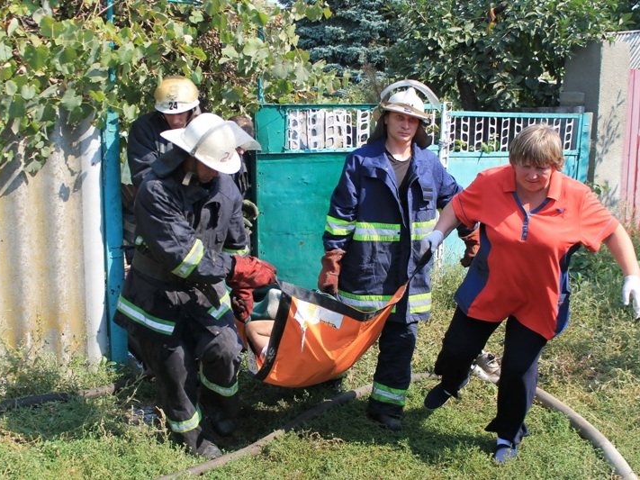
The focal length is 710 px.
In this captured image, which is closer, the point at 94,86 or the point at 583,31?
the point at 94,86

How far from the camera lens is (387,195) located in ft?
13.4

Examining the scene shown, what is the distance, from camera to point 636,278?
3507 millimetres

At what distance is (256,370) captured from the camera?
3999 millimetres

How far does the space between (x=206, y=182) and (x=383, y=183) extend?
105cm

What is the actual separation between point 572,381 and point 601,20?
4.06 metres

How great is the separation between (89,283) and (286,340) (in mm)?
1432

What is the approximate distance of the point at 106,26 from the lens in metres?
4.24

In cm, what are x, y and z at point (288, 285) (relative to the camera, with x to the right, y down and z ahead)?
(-17, 25, 389)

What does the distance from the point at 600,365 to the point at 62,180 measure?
12.4ft

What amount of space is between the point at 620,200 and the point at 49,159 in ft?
19.3

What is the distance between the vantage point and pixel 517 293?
3.65 meters

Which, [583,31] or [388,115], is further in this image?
[583,31]

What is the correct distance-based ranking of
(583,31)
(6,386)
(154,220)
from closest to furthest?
(154,220) < (6,386) < (583,31)

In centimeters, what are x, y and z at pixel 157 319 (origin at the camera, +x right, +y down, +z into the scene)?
(-82, 40, 359)

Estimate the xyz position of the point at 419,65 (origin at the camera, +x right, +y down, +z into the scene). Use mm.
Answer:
(1081, -1891, 7717)

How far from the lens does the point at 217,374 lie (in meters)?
3.83

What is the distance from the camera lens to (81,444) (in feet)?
11.9

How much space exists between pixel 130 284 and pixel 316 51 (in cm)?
1408

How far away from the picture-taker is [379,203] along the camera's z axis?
4.08 m

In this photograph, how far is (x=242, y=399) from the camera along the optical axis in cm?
447

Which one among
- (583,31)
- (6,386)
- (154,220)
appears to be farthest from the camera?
(583,31)
